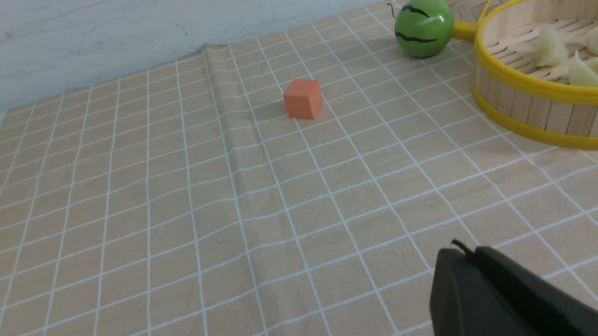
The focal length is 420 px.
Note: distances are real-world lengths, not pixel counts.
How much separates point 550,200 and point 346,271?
0.190 metres

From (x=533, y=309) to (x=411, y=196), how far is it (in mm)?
325

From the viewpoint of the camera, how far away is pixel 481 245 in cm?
35.4

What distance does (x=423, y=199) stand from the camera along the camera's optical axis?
401mm

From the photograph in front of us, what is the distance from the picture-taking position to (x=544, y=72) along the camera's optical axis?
45.5cm

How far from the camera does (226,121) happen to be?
0.555 m

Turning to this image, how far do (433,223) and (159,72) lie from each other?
0.528 meters

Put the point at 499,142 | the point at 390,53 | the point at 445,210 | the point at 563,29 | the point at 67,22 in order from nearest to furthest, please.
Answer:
the point at 445,210 → the point at 499,142 → the point at 563,29 → the point at 390,53 → the point at 67,22

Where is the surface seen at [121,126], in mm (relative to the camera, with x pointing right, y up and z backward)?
(-257, 67, -605)

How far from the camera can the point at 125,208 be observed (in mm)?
477

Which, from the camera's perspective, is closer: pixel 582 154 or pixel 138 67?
pixel 582 154

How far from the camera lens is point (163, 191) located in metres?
0.485

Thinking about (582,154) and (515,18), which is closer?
(582,154)

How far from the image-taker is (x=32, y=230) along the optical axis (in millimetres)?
481

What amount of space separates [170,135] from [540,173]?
43.6cm

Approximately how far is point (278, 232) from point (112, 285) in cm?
16.4

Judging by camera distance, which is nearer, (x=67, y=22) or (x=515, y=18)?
(x=515, y=18)

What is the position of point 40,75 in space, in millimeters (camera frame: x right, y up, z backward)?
(-429, 161, -698)

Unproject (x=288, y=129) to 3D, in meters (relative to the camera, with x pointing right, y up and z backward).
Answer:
(-0.017, 0.054, -0.521)

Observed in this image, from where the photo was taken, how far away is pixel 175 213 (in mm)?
455

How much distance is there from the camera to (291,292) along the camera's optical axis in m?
0.358

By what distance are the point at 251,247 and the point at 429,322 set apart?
0.557ft

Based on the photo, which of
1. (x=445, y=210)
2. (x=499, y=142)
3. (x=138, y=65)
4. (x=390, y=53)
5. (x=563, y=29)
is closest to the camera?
(x=445, y=210)
